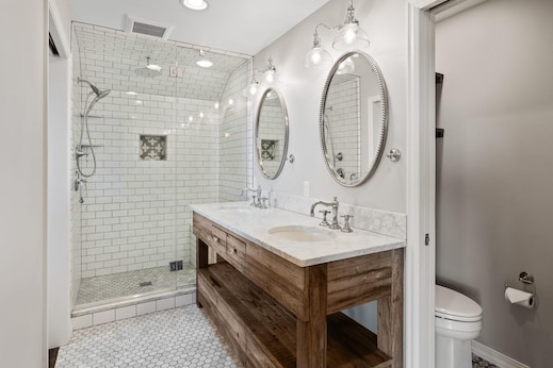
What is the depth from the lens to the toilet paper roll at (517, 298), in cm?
181.8
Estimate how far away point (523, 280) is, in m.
1.868
